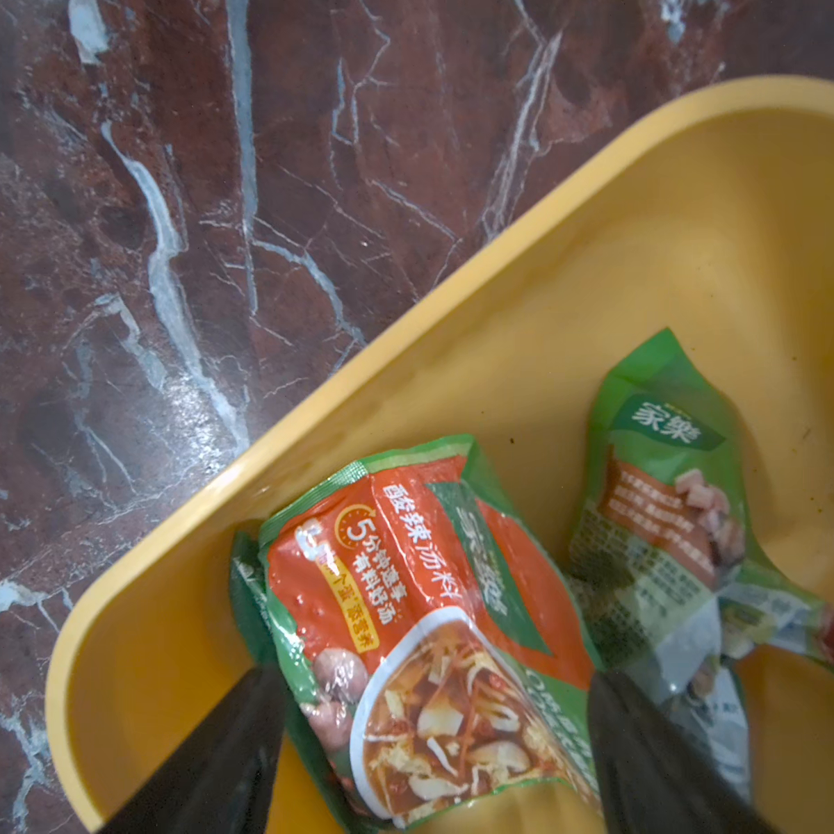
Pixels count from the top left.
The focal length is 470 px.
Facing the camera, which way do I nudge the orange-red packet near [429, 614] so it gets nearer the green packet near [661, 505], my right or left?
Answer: Left
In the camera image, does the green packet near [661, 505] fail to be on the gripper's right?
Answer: No
